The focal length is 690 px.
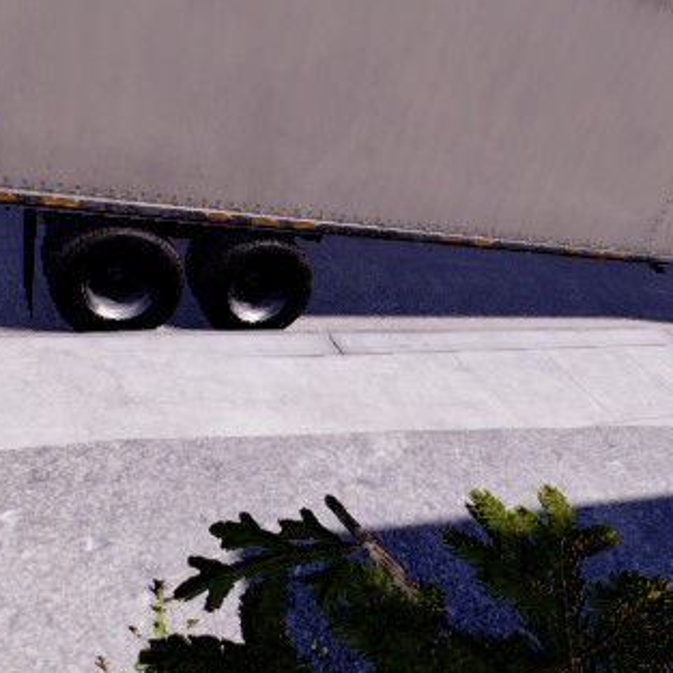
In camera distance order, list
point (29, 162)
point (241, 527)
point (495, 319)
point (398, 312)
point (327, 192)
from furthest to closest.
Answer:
1. point (495, 319)
2. point (398, 312)
3. point (327, 192)
4. point (29, 162)
5. point (241, 527)

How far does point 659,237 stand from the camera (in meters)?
8.53

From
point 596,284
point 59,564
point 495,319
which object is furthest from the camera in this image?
point 596,284

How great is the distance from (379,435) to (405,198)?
8.64 ft

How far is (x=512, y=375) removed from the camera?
6.80 meters

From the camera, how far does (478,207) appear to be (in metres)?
7.03

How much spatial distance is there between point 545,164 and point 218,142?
3.39 metres

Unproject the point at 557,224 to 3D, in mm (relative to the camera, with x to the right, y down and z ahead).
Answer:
(2426, -1195, 7654)

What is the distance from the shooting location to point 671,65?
278 inches

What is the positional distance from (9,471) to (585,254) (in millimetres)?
6661

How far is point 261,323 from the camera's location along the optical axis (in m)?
6.69

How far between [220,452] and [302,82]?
3032 millimetres

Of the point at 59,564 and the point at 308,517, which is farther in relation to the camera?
the point at 59,564

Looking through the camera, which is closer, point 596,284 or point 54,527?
point 54,527

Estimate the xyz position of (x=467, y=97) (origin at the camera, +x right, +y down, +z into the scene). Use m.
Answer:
(1.16, -2.07, 6.28)

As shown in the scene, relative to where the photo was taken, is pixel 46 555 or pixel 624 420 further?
pixel 624 420

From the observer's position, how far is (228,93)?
5.38 metres

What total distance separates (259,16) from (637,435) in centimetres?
480

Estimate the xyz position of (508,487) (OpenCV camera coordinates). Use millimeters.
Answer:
(1249, 1100, 4881)

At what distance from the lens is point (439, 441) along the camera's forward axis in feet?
16.7

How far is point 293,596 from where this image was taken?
3.37 m

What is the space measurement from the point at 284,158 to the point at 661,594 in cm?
488

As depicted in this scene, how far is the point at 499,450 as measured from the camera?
5.28 metres
